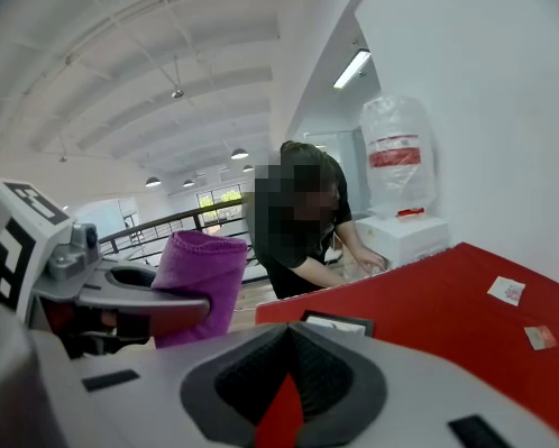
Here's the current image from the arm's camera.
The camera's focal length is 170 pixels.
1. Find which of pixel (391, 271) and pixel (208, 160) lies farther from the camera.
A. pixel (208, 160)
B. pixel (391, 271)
A
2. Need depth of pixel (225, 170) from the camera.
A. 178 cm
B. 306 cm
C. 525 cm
C
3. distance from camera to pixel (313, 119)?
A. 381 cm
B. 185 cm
A
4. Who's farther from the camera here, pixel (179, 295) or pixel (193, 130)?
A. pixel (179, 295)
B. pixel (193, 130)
B
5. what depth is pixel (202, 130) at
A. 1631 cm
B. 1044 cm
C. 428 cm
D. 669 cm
C
